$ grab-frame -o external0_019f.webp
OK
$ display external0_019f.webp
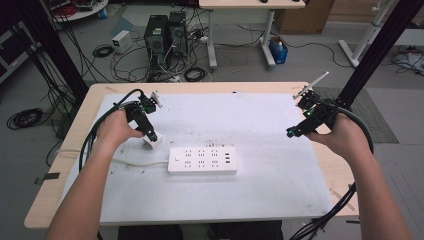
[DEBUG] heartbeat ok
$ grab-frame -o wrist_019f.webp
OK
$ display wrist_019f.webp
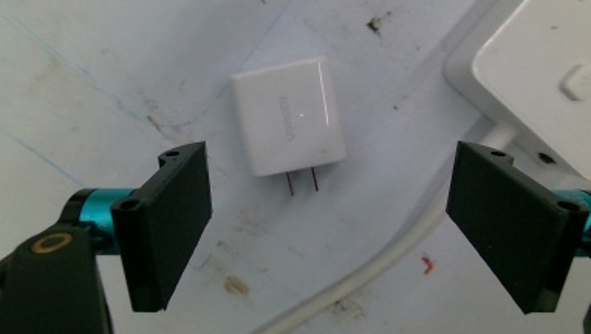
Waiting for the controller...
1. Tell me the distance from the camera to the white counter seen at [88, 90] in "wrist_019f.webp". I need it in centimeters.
17.9 cm
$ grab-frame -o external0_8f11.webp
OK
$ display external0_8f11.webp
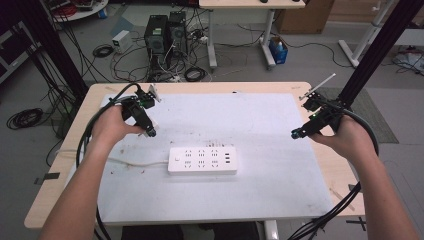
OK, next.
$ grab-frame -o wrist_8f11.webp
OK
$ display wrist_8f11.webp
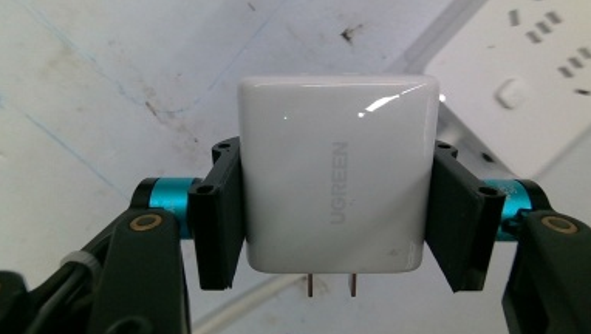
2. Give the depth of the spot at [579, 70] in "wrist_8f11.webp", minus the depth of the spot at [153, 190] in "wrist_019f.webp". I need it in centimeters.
9.0 cm
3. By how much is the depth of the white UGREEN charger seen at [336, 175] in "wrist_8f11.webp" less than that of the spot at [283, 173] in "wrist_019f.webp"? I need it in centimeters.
10.0 cm
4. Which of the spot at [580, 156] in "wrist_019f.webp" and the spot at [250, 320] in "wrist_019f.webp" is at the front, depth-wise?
the spot at [580, 156] in "wrist_019f.webp"
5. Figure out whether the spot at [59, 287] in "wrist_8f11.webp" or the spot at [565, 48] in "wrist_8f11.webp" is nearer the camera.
the spot at [59, 287] in "wrist_8f11.webp"
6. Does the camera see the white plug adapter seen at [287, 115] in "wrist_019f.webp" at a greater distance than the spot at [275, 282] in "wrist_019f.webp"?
nope
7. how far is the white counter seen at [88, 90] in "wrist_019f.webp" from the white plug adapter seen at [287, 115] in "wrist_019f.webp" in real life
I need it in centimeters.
10.9 cm
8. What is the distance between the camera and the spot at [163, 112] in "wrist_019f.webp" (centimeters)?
18.0 cm
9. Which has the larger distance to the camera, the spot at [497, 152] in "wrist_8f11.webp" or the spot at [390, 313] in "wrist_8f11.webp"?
the spot at [390, 313] in "wrist_8f11.webp"
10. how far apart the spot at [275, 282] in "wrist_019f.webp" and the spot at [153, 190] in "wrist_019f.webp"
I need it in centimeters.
13.8 cm
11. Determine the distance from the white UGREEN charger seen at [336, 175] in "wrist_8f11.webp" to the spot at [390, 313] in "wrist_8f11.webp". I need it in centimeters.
18.2 cm
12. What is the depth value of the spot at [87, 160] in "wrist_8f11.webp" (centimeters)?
21.3 cm
